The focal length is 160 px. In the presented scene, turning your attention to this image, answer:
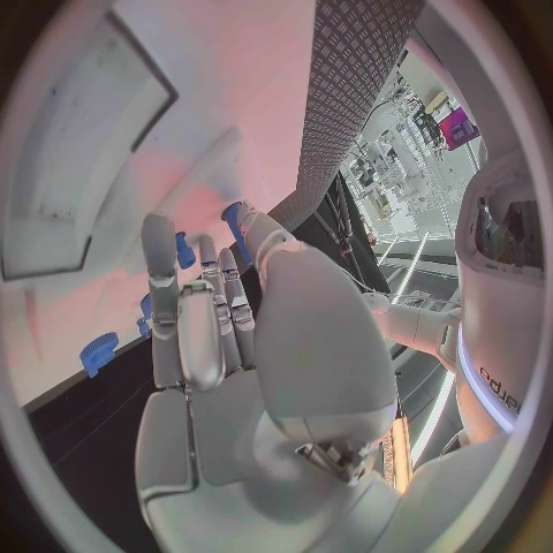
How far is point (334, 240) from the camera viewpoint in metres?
0.636

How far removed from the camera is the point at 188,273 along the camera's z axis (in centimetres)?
18.6

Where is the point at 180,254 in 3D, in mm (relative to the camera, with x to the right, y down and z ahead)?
(-65, -12, 100)

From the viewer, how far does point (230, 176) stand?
0.097 m

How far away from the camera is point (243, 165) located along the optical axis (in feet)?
0.318

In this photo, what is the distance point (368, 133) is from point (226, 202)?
276.9 centimetres

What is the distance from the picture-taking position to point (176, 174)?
61 millimetres

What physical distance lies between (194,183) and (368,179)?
386.3cm

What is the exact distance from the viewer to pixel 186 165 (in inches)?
2.42

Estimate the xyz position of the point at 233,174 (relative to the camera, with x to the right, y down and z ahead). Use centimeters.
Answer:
(-2.6, -5.6, 9.7)

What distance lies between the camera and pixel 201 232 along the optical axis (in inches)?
4.97

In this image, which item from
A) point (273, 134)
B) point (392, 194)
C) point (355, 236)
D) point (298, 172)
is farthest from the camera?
point (392, 194)

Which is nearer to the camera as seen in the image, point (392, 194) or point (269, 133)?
point (269, 133)

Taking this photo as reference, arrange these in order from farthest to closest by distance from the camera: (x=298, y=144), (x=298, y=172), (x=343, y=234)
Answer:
(x=343, y=234), (x=298, y=172), (x=298, y=144)

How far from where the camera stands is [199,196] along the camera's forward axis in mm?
88

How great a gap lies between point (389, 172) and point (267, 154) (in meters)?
3.793

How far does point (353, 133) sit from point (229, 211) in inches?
6.85

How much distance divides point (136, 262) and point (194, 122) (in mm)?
86

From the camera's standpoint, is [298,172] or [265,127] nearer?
[265,127]

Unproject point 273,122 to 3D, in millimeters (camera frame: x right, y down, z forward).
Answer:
(1, -77, 80)

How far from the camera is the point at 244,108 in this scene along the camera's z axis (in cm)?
6.0

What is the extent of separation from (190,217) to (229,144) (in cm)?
4.9

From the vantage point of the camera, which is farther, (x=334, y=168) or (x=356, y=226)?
(x=356, y=226)
